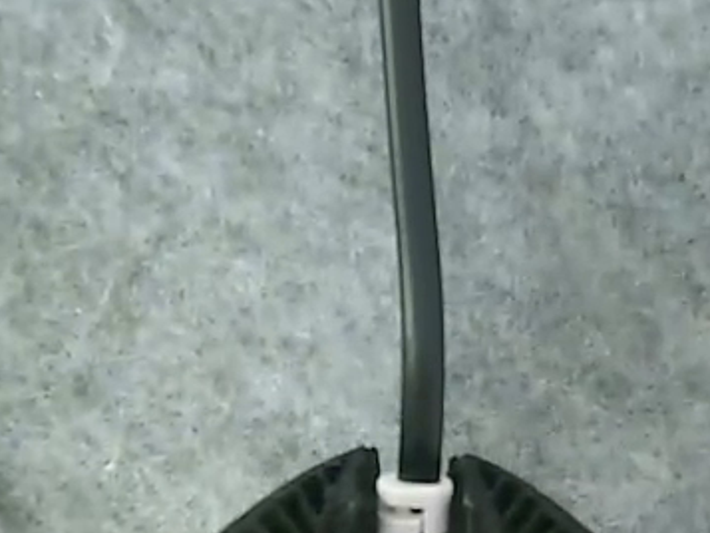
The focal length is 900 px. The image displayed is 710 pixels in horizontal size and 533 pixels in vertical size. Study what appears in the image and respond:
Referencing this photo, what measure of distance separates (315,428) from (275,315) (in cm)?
2.0

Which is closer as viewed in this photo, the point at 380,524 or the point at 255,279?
the point at 380,524

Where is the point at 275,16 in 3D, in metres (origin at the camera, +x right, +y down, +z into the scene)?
(-0.013, -0.040, 0.152)

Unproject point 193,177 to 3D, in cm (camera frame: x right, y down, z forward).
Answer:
(-2.6, -1.4, 15.4)

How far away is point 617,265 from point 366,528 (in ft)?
0.208

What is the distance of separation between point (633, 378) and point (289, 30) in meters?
0.081

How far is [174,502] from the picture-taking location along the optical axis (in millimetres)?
156

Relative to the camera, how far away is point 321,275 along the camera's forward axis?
15.3 centimetres

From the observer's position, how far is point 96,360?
0.157m

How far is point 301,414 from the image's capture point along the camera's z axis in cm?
15.4

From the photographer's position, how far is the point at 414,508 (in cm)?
11.8

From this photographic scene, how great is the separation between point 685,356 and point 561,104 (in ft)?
0.154

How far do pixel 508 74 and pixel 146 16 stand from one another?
60mm

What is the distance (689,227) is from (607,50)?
0.032 meters

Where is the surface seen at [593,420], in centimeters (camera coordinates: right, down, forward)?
(4.0, 2.6, 14.9)

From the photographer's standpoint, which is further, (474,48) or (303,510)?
(474,48)

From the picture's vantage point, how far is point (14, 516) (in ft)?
0.520

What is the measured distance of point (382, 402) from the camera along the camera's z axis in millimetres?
152

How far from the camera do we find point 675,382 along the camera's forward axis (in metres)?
0.147

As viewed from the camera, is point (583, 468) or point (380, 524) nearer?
point (380, 524)

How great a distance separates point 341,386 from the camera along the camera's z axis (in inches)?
6.02
